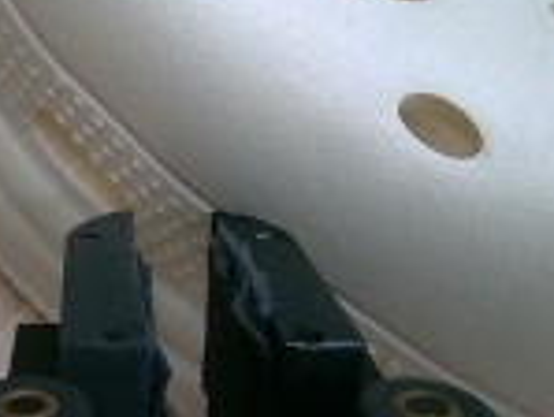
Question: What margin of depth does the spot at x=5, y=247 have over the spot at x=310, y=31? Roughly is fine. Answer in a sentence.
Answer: Taking the spot at x=310, y=31 as the reference, the spot at x=5, y=247 is farther away by 25 mm.

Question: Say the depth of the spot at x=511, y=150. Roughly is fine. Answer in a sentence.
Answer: The camera is separated from the spot at x=511, y=150 by 93 mm.

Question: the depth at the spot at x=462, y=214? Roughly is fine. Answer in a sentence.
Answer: Along the camera's viewing axis, the spot at x=462, y=214 is 89 mm out.

